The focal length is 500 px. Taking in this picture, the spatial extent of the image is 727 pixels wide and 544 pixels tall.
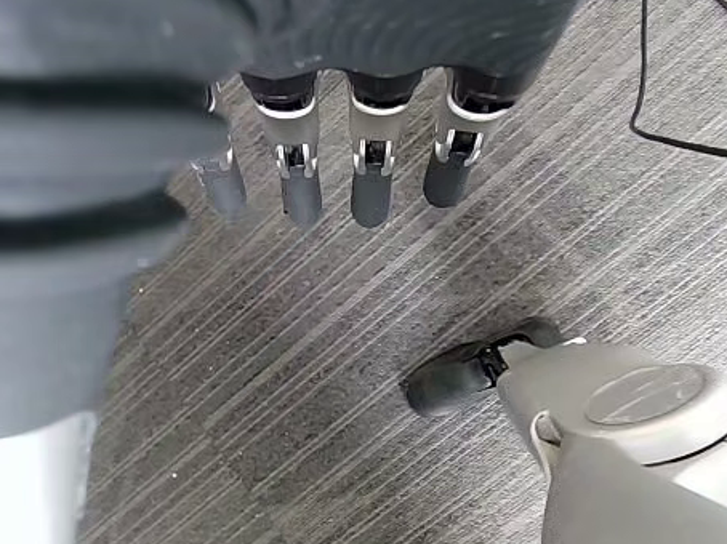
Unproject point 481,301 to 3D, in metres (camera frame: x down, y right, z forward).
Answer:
(0.036, 0.134, 0.585)

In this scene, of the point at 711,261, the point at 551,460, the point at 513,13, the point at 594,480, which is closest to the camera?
the point at 513,13

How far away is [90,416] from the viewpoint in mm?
72

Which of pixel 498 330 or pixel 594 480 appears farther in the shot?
pixel 498 330

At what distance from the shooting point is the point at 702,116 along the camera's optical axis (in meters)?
0.563

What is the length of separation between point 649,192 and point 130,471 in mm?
709

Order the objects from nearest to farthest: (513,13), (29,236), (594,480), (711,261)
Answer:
(29,236) → (513,13) → (594,480) → (711,261)

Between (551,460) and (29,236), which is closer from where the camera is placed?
(29,236)

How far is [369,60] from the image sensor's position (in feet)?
0.289

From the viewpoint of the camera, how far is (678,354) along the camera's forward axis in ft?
1.834

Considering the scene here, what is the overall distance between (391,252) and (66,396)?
539 mm

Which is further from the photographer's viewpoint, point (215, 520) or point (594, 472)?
point (215, 520)

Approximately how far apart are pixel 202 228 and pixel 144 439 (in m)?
0.287

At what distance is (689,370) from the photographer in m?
0.290

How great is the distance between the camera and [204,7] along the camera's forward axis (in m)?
0.054

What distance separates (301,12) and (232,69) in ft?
0.043

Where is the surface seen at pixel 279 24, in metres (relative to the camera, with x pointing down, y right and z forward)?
(-0.033, -0.011, 0.069)

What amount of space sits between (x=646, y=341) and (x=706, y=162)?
20.0cm

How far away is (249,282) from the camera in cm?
62.2

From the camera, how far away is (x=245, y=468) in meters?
0.616

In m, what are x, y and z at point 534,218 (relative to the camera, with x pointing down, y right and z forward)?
(-0.059, 0.191, 0.582)

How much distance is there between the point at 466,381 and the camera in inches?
21.70

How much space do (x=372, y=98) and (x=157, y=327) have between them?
1.849 feet
